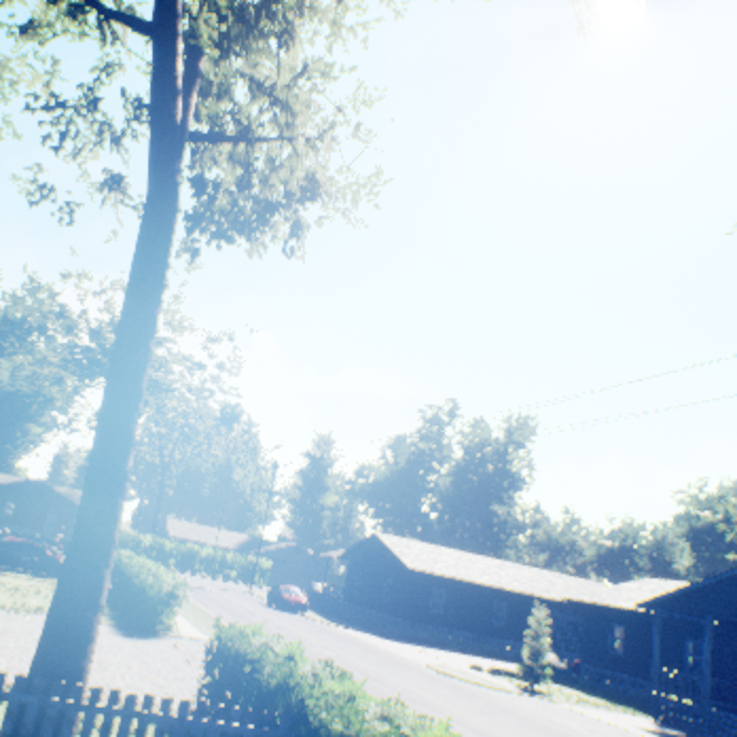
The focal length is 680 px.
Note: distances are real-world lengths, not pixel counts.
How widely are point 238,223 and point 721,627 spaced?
105ft

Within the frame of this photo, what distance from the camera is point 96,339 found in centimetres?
5012

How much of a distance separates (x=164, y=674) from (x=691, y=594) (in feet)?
76.1

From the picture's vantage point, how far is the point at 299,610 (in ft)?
157

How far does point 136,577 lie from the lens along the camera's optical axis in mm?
27434

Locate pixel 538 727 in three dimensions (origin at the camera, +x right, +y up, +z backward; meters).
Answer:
(4.93, -10.83, -21.14)

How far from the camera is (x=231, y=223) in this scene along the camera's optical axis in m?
12.0

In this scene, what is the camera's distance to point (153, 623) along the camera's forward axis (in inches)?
876

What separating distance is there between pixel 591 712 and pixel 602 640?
1345cm

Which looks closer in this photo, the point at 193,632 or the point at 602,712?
the point at 193,632

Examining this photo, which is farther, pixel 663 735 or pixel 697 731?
pixel 697 731

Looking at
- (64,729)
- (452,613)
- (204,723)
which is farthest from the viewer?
(452,613)

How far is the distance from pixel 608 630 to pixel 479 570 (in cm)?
1198

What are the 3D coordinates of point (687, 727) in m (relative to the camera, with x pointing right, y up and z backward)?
(12.91, -14.95, -29.99)

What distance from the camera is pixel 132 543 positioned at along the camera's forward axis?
69.5 meters

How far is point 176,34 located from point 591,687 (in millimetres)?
39806

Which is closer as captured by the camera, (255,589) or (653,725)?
(653,725)

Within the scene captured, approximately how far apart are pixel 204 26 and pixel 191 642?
19.3m

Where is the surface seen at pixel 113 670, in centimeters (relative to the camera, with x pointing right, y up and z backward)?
(-613, -718, -1537)

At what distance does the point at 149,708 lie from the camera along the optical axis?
328 inches

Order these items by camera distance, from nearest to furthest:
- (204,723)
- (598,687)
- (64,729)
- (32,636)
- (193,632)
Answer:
(64,729) → (204,723) → (32,636) → (193,632) → (598,687)

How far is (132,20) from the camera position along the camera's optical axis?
10.3 metres

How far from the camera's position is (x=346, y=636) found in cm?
3702
